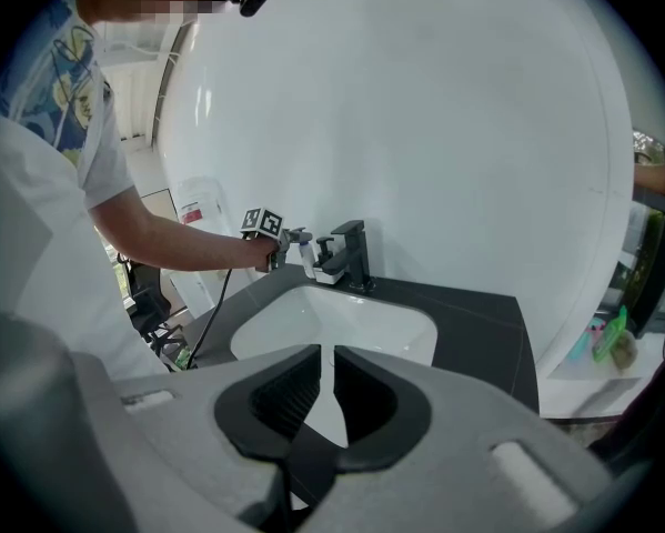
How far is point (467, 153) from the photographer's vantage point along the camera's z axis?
24.0 centimetres

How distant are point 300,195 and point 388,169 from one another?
11.53 inches

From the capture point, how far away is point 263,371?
0.069 m

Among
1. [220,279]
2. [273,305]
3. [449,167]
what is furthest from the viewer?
[220,279]

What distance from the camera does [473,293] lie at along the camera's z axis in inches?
13.08

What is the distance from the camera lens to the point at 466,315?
11.41 inches

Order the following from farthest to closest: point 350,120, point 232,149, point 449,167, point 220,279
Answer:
point 220,279, point 232,149, point 350,120, point 449,167

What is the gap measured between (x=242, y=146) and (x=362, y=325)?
809mm

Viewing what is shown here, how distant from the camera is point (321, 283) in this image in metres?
0.526

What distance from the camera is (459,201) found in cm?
29.2

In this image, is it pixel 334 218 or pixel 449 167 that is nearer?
pixel 449 167

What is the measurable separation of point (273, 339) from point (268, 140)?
644 millimetres

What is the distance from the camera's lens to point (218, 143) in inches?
24.93

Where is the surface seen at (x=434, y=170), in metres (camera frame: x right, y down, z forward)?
(0.217, -0.201, 0.293)

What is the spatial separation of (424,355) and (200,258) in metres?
0.461

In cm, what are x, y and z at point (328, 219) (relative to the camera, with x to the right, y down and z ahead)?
(-1.3, -14.6, 50.6)

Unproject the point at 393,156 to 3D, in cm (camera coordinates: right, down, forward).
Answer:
(13.9, -24.9, 32.6)

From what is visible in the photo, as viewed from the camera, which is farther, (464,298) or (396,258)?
(396,258)

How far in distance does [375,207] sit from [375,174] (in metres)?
0.080

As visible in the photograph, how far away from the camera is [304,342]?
0.457 metres

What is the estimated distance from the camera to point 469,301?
1.043 ft

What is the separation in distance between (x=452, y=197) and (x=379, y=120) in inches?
9.32
